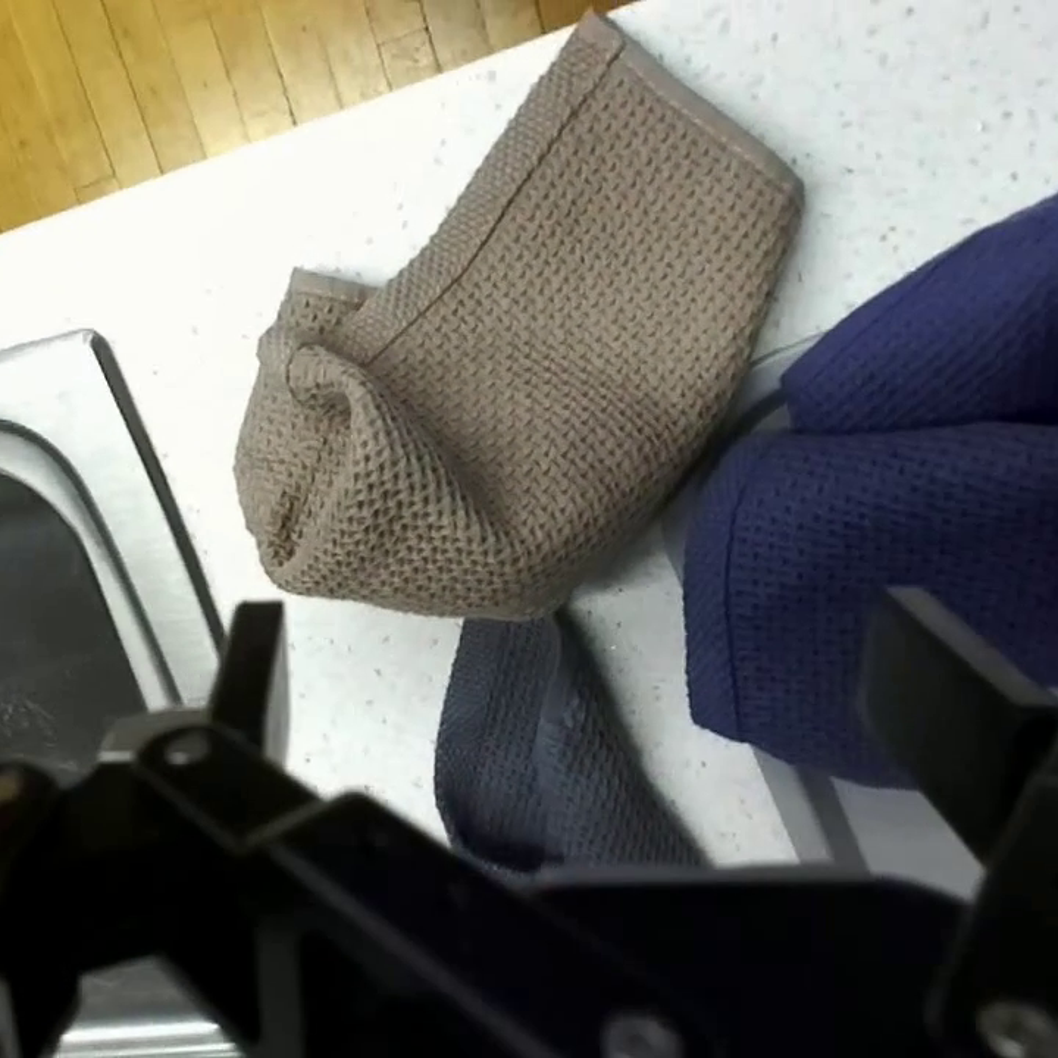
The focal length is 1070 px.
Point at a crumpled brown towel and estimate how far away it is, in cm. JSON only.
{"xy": [557, 354], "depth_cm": 34.7}
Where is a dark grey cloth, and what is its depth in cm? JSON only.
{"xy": [534, 750], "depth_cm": 39.9}
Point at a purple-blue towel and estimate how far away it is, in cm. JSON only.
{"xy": [1026, 440], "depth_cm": 27.1}
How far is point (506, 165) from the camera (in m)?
0.35
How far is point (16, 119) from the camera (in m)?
1.31
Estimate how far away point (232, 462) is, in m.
0.40
